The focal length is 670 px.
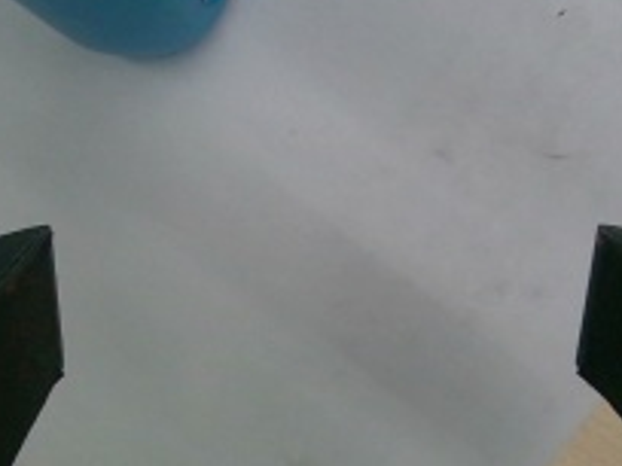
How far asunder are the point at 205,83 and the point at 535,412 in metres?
0.12

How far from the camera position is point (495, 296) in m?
0.17

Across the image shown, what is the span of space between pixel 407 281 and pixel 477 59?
0.198 ft

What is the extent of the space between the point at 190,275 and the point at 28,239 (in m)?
0.09

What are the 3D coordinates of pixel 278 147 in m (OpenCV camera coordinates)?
(-0.009, -0.023, 0.177)

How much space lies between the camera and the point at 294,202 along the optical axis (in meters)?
0.18

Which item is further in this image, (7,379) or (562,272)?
(562,272)

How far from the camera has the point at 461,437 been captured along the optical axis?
0.17 m

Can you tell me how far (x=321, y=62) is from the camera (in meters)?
0.18

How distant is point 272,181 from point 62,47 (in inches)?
2.78

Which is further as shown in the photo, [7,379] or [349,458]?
[349,458]

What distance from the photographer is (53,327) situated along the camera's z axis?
0.310 feet

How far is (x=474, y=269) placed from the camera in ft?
0.57

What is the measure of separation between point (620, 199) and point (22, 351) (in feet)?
0.48

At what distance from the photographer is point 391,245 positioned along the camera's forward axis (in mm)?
175

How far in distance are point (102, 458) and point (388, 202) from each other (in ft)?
0.34

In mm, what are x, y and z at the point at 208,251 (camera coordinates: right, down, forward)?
(-28, 5, 178)

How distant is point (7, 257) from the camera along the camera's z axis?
0.08 m

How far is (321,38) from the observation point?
0.18 meters

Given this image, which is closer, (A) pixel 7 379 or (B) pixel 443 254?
(A) pixel 7 379

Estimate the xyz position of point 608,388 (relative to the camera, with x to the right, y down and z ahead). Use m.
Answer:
(0.042, 0.022, 0.098)
